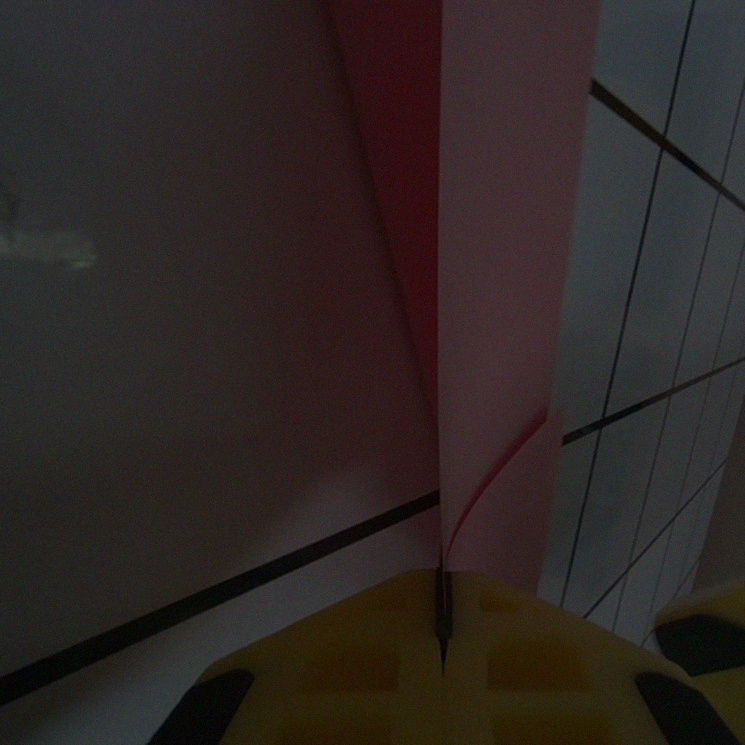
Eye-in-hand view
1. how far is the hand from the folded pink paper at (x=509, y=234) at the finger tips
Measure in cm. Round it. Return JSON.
{"answer_cm": 8}
